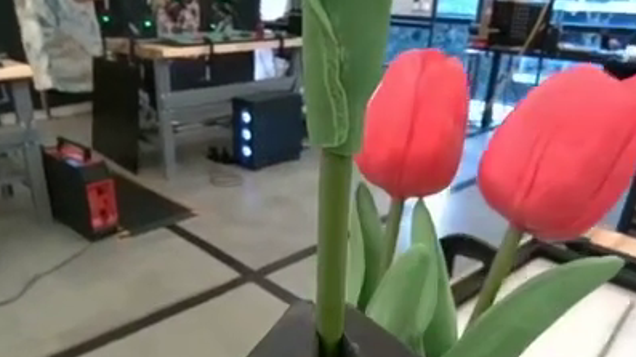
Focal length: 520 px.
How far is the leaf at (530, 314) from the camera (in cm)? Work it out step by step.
Real span ≈ 1.3 cm
Edge pixels: (511, 292), (544, 329)
Span in pixels = √((544 − 511)² + (329 − 292)²) = 50 px
Distance = focal length × real span / span in pixels = 520 × 1.3 / 50 = 13.5 cm
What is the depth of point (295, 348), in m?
0.08
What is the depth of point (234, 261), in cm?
235.2
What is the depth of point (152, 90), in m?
3.24
